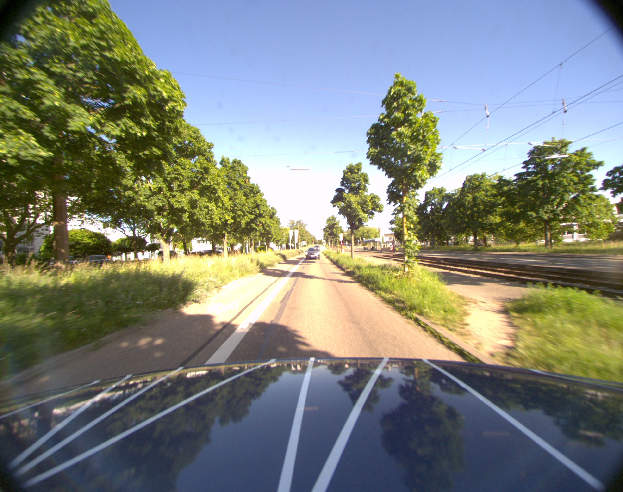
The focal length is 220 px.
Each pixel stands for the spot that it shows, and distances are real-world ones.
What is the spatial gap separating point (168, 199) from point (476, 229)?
4087 centimetres

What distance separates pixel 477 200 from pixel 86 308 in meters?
45.5

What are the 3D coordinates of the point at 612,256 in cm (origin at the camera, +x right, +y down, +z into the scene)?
(2491, 66, 1821)

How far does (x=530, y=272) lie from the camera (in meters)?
11.8

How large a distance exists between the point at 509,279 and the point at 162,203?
19.6 meters

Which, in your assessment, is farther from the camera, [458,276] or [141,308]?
[458,276]

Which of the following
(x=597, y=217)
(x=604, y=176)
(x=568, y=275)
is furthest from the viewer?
(x=597, y=217)

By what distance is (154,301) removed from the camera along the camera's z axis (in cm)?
493

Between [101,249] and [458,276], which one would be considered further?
[101,249]

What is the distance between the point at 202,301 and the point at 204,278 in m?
2.32

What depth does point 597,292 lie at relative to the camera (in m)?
7.48

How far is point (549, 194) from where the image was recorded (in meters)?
25.0

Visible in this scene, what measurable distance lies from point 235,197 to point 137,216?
1240 cm

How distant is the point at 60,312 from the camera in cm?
393

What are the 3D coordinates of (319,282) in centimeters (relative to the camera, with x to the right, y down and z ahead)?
(33, 160, 1042)

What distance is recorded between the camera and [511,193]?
89.4ft

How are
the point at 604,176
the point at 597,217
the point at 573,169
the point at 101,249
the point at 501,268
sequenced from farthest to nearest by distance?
the point at 101,249, the point at 597,217, the point at 573,169, the point at 604,176, the point at 501,268

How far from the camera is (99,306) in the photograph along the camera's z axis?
156 inches

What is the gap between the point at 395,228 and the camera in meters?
70.6

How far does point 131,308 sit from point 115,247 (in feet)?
151

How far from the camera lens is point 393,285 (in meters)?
6.99

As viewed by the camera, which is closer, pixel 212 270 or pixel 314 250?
pixel 212 270

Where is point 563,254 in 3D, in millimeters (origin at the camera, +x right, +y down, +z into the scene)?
(25130, 603, 21891)
